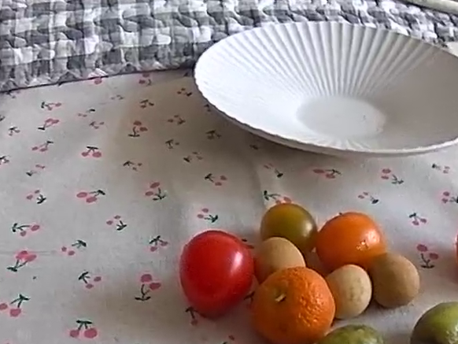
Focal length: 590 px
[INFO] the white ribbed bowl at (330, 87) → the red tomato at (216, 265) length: 245 mm
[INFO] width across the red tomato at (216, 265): 34 mm
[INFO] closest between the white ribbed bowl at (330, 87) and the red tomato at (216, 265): The red tomato
